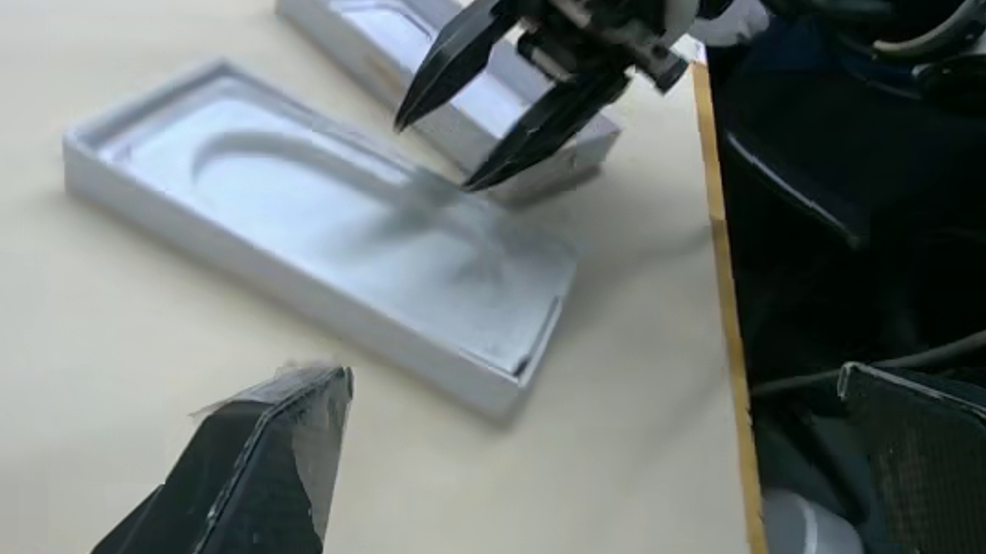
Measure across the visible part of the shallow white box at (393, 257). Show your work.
Actual span ≈ 16.7 cm
Edges: (117, 110), (548, 340)
Span in the image = √((548 - 117)² + (340 - 110)²) = 489 px
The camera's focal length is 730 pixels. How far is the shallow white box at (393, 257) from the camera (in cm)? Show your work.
Distance from the camera = focal length × actual span / span in the image = 730 × 16.7 / 489 = 24.9 cm
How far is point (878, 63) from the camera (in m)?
0.331
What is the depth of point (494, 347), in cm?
25.7
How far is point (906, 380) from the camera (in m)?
0.089
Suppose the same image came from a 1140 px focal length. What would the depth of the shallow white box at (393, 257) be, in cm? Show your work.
Distance from the camera = focal length × actual span / span in the image = 1140 × 16.7 / 489 = 38.9 cm
